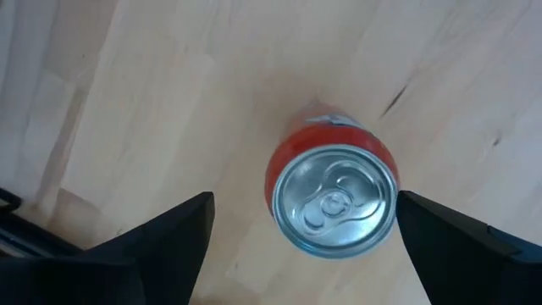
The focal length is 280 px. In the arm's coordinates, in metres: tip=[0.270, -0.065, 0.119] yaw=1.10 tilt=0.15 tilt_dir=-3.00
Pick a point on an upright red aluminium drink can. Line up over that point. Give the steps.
Upright red aluminium drink can: at (333, 198)
Spot straight below the gripper: (299, 195)
Error right in the image ≈ 0.015 m
Error up in the image ≈ 0.000 m
Image right, in the arm's axes = (cos(yaw), sin(yaw)) = (cos(1.10), sin(1.10)) = (0.454, 0.891)
Image up, in the arm's axes = (-sin(yaw), cos(yaw)) = (-0.891, 0.454)
Move = error right × image right + error up × image up = 0.015 × (0.454, 0.891) + 0.000 × (-0.891, 0.454) = (0.007, 0.013) m
Target = tip + move = (0.270, -0.065) + (0.007, 0.013) = (0.277, -0.052) m
Length of the move = √(0.007² + 0.013²) = 0.015 m
Lined up before the move (within 0.02 m)? 0.015 < 0.02, so yes
